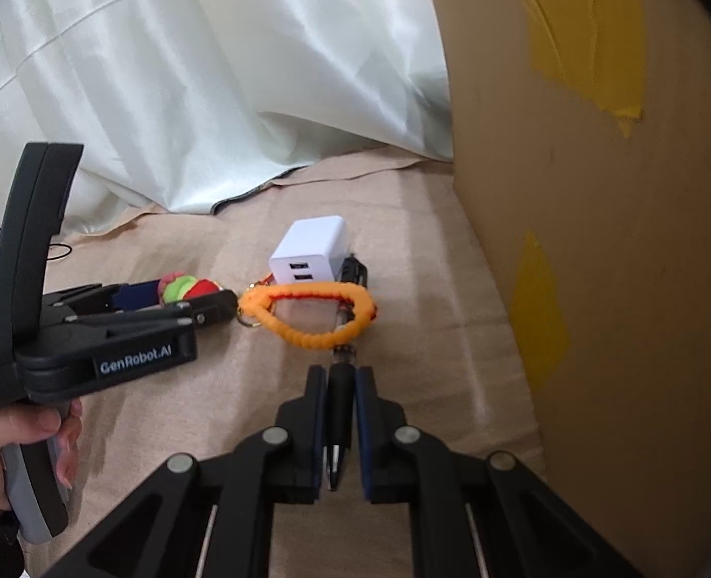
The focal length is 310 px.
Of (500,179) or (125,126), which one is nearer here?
(500,179)

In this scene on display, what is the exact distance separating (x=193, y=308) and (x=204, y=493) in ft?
0.374

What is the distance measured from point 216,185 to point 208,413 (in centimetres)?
28.3

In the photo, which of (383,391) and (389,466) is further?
(383,391)

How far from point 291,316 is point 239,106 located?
0.853ft

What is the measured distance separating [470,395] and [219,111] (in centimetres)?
35.5

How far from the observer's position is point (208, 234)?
0.277 m

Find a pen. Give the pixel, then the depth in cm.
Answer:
[341,397], 11.3 cm

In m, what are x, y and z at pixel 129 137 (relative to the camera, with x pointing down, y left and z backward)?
(-0.182, 0.265, -0.266)

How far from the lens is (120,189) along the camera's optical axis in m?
0.312

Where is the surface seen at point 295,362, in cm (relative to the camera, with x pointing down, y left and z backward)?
(4.0, 3.2, -16.2)

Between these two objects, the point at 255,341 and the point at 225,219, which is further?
the point at 225,219

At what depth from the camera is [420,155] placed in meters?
0.269

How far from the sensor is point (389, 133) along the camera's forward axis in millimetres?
249

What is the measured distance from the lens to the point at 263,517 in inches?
1.95

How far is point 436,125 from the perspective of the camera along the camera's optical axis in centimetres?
25.8

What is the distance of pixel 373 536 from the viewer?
0.316 feet

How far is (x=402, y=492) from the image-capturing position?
0.065 meters
